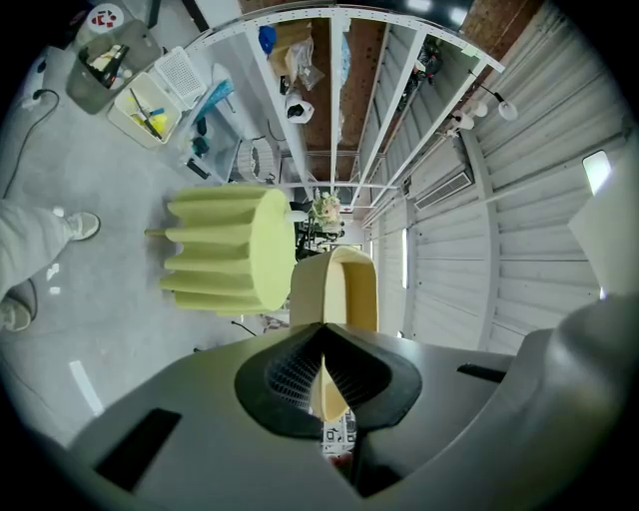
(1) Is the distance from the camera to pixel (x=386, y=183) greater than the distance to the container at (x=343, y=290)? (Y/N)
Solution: Y.
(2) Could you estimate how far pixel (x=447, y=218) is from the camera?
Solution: Approximately 7.2 ft.
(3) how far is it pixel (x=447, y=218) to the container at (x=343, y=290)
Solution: Somewhere around 10.1 ft.
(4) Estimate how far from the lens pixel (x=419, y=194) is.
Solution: Around 8.6 ft.
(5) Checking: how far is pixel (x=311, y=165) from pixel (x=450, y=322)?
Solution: I get 12.8 ft.
